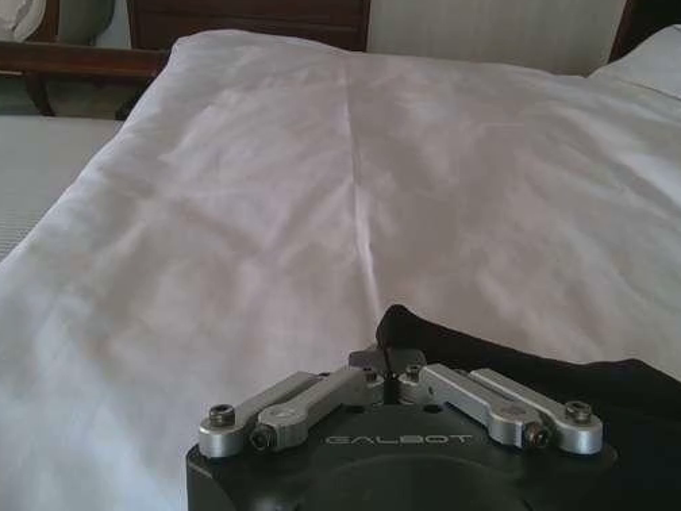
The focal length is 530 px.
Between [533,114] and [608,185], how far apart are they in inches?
10.98

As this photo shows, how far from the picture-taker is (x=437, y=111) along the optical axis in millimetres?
798

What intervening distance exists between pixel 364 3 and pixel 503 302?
92.92 inches

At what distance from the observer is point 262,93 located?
2.625 feet

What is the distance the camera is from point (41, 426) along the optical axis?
275mm

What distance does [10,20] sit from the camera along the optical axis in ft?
7.317

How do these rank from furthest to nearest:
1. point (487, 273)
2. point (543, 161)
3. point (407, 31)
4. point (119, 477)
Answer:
point (407, 31), point (543, 161), point (487, 273), point (119, 477)

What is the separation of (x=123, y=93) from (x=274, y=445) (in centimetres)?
293.1

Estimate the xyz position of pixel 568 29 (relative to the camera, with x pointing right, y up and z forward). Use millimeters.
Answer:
(1290, 1283, 2928)

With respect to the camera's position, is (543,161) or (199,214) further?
(543,161)

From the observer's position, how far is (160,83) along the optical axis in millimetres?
883

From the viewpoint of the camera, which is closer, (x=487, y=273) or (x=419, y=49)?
(x=487, y=273)

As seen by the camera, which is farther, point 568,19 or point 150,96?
point 568,19

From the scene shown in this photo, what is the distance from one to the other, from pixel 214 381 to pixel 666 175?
23.70 inches

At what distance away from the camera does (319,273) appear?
0.399 meters

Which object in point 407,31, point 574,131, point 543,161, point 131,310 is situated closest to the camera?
point 131,310

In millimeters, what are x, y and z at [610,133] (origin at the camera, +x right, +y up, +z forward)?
(405, 184, 781)

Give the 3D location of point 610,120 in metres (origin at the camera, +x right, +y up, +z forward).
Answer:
(0.437, 0.218, 0.841)

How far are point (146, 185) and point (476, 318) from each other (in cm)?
34.9

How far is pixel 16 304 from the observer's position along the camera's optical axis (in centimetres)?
35.0

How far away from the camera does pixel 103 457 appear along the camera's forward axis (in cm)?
26.2

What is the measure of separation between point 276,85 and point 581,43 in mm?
2766

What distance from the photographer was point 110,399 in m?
0.288
